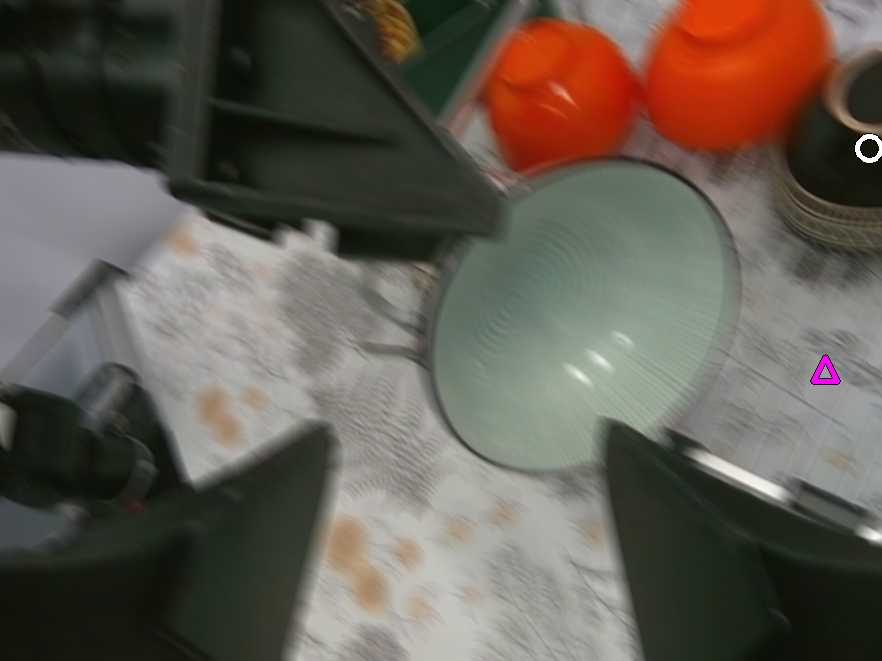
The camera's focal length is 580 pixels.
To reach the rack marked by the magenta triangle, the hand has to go right.
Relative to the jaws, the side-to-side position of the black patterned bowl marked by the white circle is 183 millimetres right.
